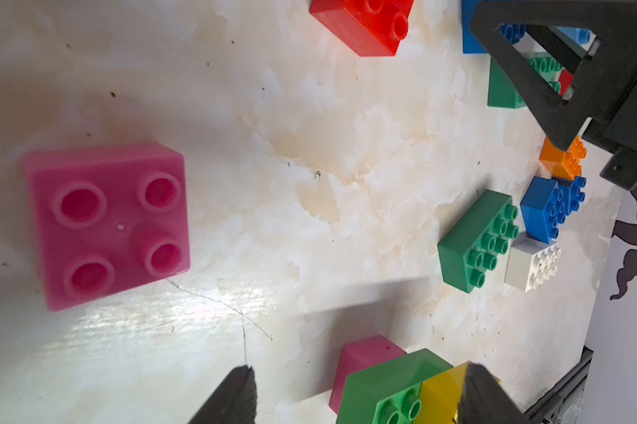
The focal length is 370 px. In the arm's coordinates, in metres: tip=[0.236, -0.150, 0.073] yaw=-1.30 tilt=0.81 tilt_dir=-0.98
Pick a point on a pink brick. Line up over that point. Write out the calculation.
Pink brick: pixel (107, 223)
Where the gripper would land: (238, 297)
Offset right in the picture: about -0.040 m
Offset up in the picture: about 0.042 m
Picture right, in the arm's axes = (cos(yaw), sin(yaw)) = (cos(-1.30), sin(-1.30)) = (0.267, -0.964)
Picture up, in the arm's axes = (-sin(yaw), cos(yaw)) = (0.964, 0.267)
Move = offset right * picture right + offset up * picture up = -0.040 * (0.267, -0.964) + 0.042 * (0.964, 0.267) = (0.030, 0.050) m
Goal = tip + move = (0.236, -0.150) + (0.030, 0.050) = (0.266, -0.100) m
Length of the move = sqrt(0.030^2 + 0.050^2) = 0.058 m
Lined up already (within 0.02 m)? 0.058 >= 0.02, so no
